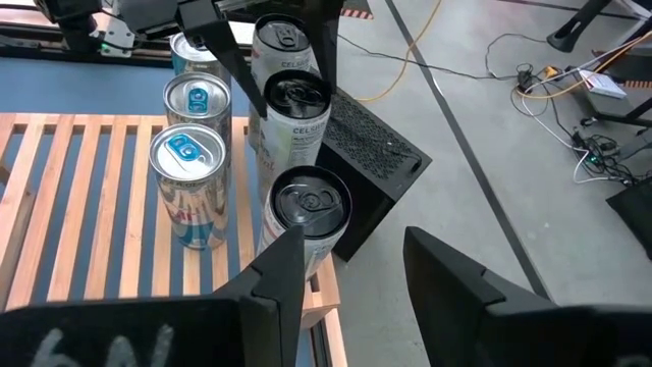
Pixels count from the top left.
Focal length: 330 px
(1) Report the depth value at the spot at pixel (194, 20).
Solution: Looks like 0.213 m.
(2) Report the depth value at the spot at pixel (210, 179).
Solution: Looks like 0.236 m.
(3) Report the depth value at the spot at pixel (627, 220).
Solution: Looks like 1.992 m.
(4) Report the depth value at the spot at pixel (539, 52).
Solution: Looks like 2.929 m.
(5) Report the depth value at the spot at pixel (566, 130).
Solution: Looks like 2.382 m.
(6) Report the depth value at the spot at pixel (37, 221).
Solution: Looks like 0.308 m.
